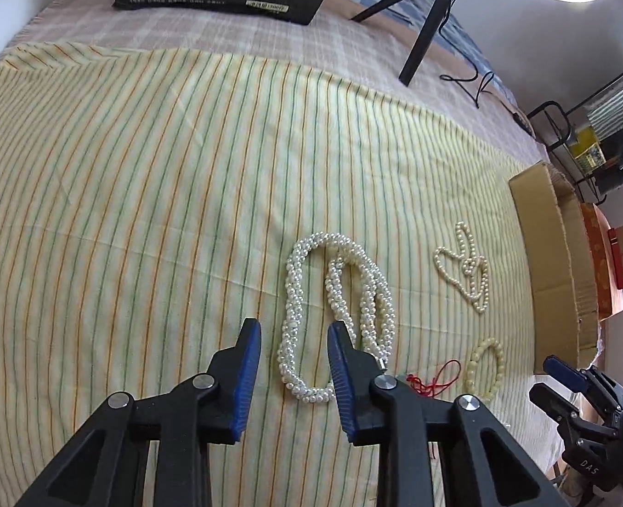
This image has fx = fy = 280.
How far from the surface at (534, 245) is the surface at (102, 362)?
~0.402 metres
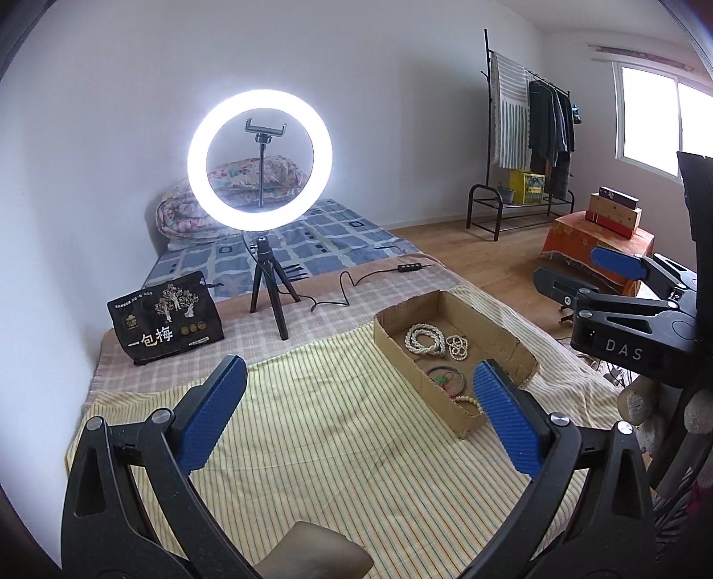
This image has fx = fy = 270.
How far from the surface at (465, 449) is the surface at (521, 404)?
~0.306 metres
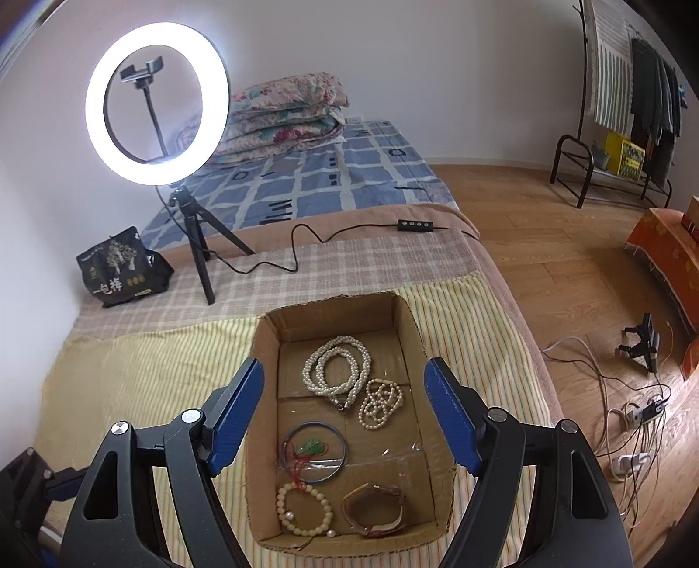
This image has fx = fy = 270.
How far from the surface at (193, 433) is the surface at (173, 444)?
~0.008 metres
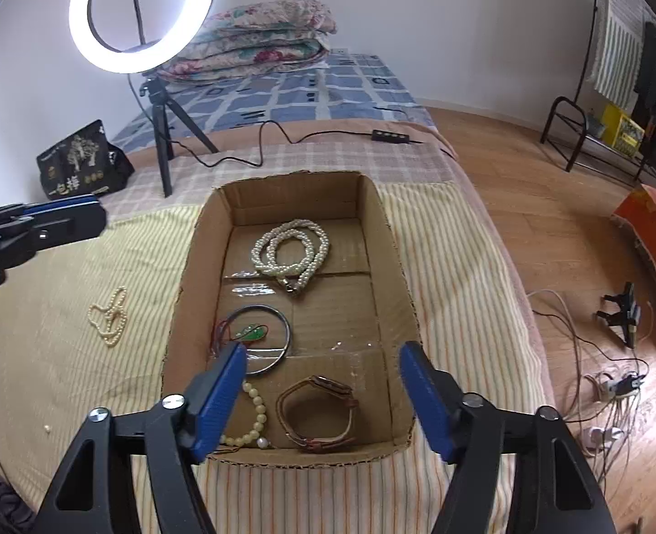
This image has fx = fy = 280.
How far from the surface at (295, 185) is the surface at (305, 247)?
~0.067 metres
